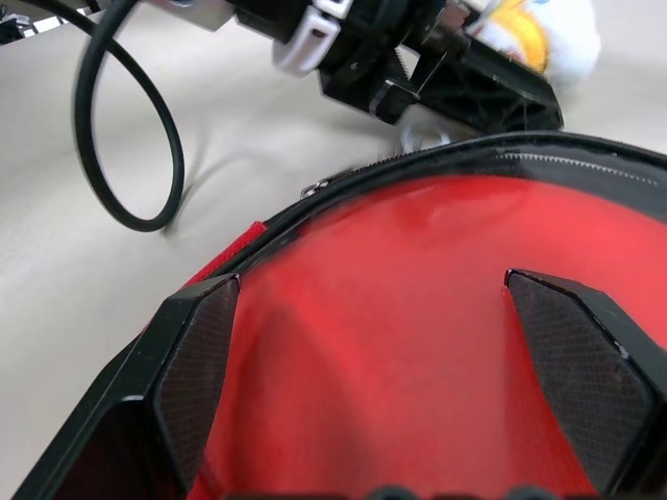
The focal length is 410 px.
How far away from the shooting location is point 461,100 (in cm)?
15.1

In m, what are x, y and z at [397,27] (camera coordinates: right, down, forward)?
(0.023, -0.074, 0.135)

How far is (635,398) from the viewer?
2.42 inches

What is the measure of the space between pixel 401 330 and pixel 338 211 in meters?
0.046

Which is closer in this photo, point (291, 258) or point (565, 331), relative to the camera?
point (565, 331)

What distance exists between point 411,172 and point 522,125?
0.055 m

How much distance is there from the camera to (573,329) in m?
0.075

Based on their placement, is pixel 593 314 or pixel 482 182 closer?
pixel 593 314

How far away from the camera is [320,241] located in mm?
126

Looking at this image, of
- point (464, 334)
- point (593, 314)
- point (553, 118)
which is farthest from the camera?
point (553, 118)

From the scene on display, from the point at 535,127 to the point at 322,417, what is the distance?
5.20 inches

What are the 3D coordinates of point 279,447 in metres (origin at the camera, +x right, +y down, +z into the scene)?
(-0.011, 0.045, 0.093)

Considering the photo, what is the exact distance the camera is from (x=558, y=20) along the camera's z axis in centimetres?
16.2

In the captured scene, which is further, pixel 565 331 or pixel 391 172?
pixel 391 172

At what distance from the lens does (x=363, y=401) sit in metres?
0.096

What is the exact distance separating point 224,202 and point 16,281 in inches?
3.77

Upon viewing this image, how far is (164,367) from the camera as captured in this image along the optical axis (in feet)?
0.205

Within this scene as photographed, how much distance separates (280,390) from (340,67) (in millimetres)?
109

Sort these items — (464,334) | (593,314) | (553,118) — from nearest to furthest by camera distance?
(593,314) → (464,334) → (553,118)

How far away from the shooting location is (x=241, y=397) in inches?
3.93

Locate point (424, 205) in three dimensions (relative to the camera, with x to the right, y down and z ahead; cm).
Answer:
(3.1, -1.4, 13.1)

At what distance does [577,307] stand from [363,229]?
66 millimetres

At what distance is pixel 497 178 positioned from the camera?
133 mm
